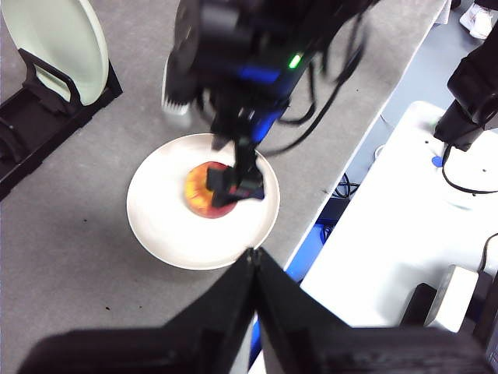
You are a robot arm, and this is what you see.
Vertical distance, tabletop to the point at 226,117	19 centimetres
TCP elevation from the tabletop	32 centimetres
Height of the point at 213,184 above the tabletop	8 centimetres
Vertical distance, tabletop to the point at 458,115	6 centimetres
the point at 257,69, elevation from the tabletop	26 centimetres
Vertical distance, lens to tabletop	45 centimetres
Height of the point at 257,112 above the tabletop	21 centimetres
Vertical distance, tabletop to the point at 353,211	0 centimetres
